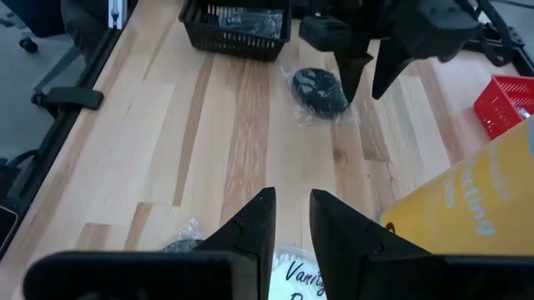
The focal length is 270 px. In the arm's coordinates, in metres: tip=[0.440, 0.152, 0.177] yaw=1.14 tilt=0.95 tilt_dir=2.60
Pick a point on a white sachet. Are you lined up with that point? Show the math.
White sachet: at (291, 275)
Spot straight below the gripper: (249, 273)
Offset right in the image ≈ 0.037 m
Offset up in the image ≈ -0.005 m
Image right, in the arm's axes = (cos(yaw), sin(yaw)) = (cos(1.14), sin(1.14)) = (0.418, 0.909)
Image up, in the arm's axes = (-sin(yaw), cos(yaw)) = (-0.909, 0.418)
Move = offset right × image right + offset up × image up = 0.037 × (0.418, 0.909) + (-0.005) × (-0.909, 0.418) = (0.020, 0.032) m
Goal = tip + move = (0.440, 0.152) + (0.020, 0.032) = (0.460, 0.184) m
Length of the move = √(0.020² + 0.032²) = 0.038 m
Lined up (within 0.02 m)? 0.038 ≥ 0.02, so no
